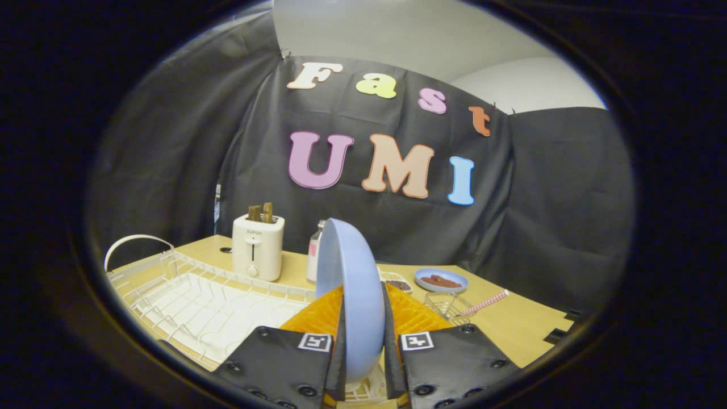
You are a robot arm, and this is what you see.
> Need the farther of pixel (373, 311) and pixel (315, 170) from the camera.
pixel (315, 170)
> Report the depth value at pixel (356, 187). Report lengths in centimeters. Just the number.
85.5
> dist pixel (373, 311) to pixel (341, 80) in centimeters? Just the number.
117.1
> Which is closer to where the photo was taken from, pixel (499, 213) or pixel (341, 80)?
pixel (341, 80)
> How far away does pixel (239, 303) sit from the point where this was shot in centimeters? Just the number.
25.8
